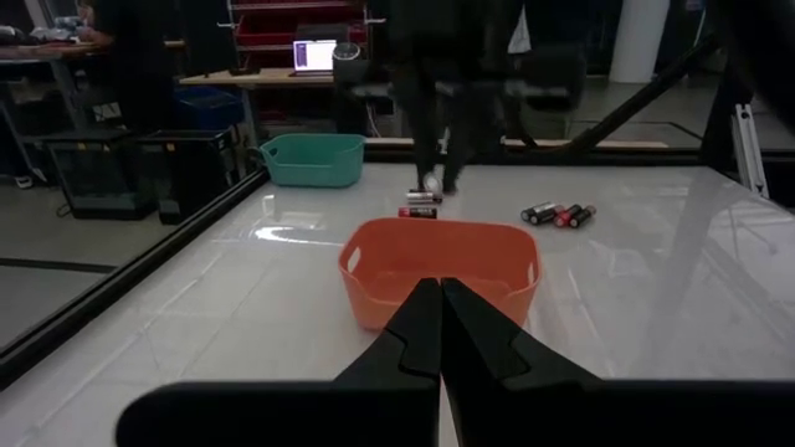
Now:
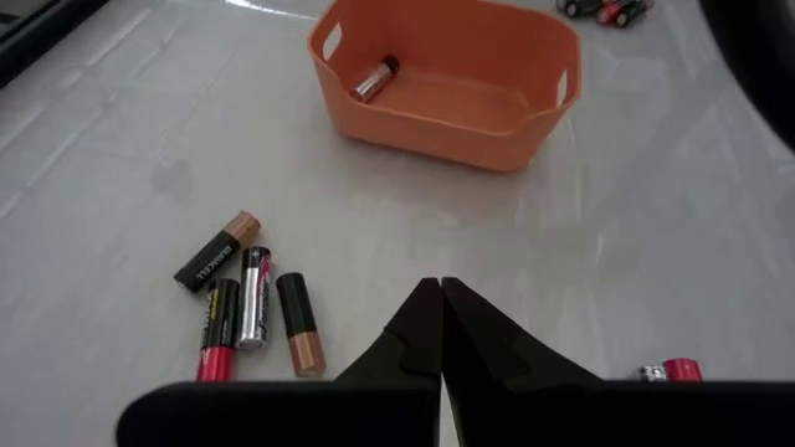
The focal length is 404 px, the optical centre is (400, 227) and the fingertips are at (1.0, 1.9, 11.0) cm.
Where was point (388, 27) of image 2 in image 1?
[396, 246]
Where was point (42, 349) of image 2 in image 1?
out of view
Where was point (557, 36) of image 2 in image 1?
[521, 240]
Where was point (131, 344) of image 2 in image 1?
out of view
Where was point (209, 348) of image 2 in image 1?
out of view
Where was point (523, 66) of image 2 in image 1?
[500, 261]
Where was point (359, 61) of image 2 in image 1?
[375, 271]
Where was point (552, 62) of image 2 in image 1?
[521, 257]
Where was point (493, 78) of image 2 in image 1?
[480, 272]
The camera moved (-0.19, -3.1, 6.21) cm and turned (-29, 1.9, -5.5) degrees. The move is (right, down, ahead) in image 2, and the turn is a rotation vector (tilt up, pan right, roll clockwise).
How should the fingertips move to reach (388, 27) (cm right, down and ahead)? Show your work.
Same point in image 1: (396, 246)
Lens distortion: small
Without the rotation = (396, 246) rotated by (29, -1.9, 5.5) degrees = (390, 26)
Shift in x = 390 - 388 = 2 px, too small to triangulate
Estimated depth ≈ 27.9 cm
Right of the camera = (x - centre x) × depth / focal length = (388 - 400) × 27.9 / 404 = -0.8 cm
Down from the camera = (y - centre y) × depth / focal length = (27 - 227) × 27.9 / 404 = -13.8 cm
Offset = (right, down, depth) - fingertips = (-0.8, -13.8, 27.9) - (1.0, 1.9, 11.0) = (-1.8, -15.7, 16.9) cm
If I closed now, would that point be between the fingertips? no
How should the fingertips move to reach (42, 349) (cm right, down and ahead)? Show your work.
Same point in image 1: out of view, so can't triangulate
Estimated depth ≈ 17.8 cm
Right of the camera ≈ -16.0 cm
Down from the camera ≈ 5.5 cm
Offset = (right, down, depth) - fingertips = (-16.0, 5.5, 17.8) - (1.0, 1.9, 11.0) = (-17.0, 3.6, 6.8) cm
If I closed now, would that point be between the fingertips? no
